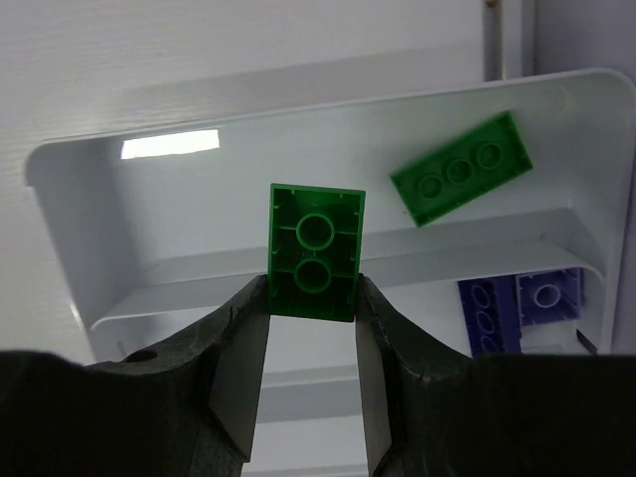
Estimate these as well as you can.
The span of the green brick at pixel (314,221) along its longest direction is 5 centimetres.
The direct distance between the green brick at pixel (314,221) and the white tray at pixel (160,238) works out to 12 centimetres.
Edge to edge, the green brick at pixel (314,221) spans 3 centimetres.
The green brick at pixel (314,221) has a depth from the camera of 15 centimetres.
